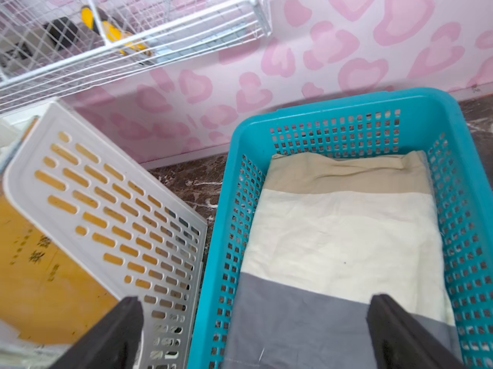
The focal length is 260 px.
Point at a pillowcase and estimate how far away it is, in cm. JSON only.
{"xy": [336, 245], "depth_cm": 29.0}
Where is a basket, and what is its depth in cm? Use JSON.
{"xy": [345, 101], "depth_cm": 32.6}
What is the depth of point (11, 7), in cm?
32.4
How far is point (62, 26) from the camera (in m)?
0.298
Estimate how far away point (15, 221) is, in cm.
21.2
